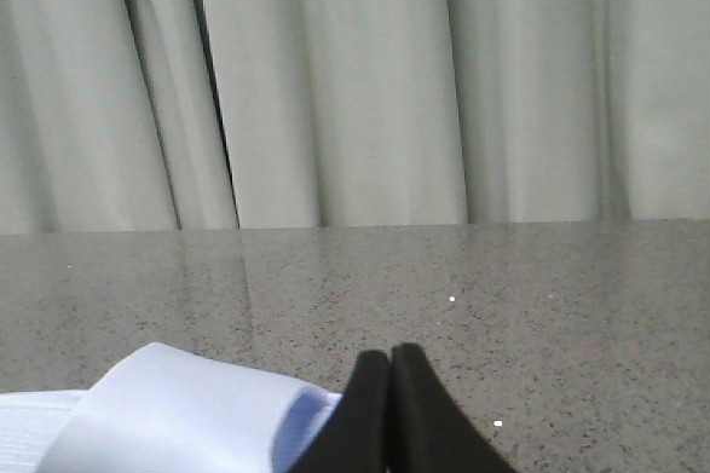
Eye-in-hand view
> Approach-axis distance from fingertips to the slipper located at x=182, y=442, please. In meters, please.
About 0.083 m along the axis.
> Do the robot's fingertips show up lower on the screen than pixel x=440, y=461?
No.
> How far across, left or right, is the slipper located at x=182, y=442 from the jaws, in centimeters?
About 7.8 cm to the left.
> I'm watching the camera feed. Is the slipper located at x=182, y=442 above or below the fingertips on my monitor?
The slipper located at x=182, y=442 appears below the fingertips in the image.
